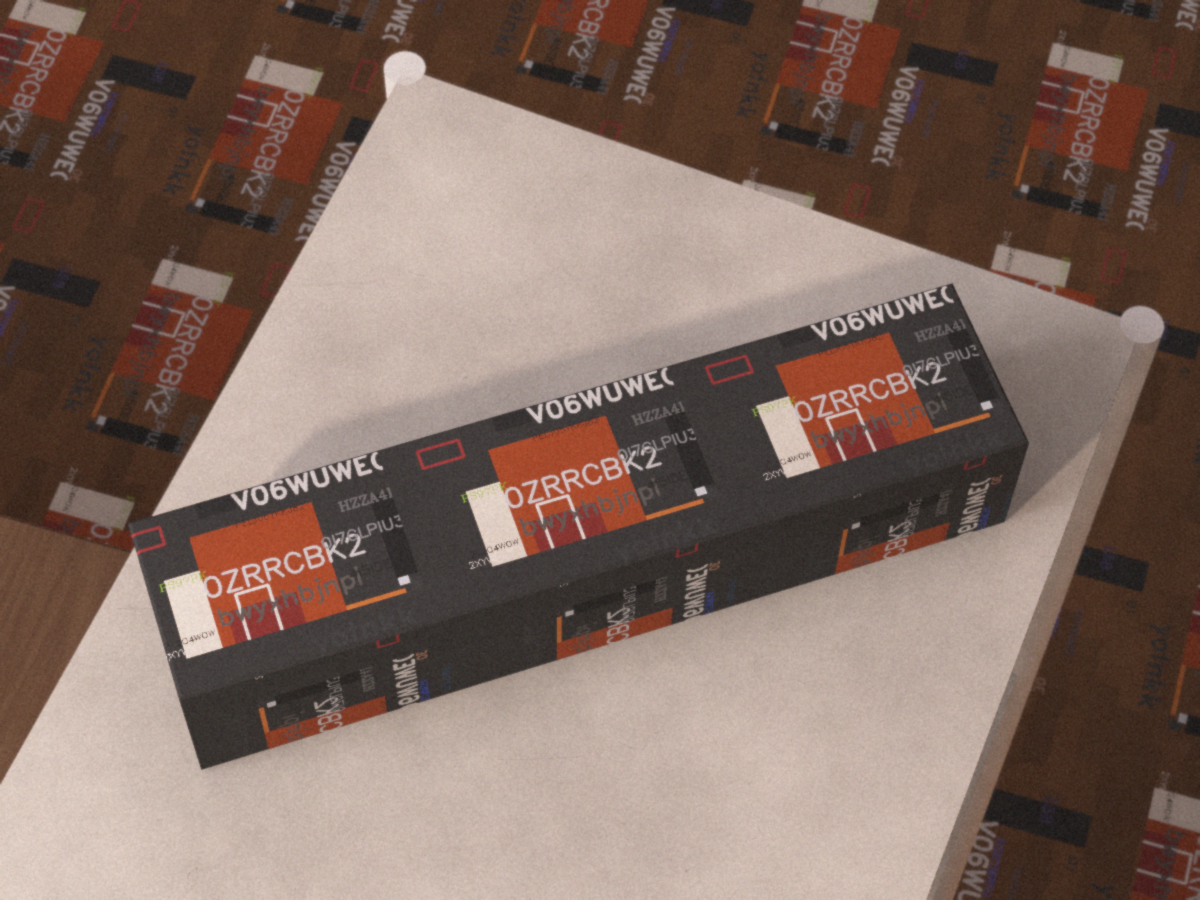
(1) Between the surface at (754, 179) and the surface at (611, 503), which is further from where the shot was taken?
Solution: the surface at (754, 179)
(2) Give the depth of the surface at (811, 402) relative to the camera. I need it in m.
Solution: roughly 0.603 meters
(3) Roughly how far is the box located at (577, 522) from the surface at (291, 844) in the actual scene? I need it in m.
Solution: roughly 0.096 meters
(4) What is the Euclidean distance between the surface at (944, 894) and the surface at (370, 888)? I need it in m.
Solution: roughly 0.461 meters
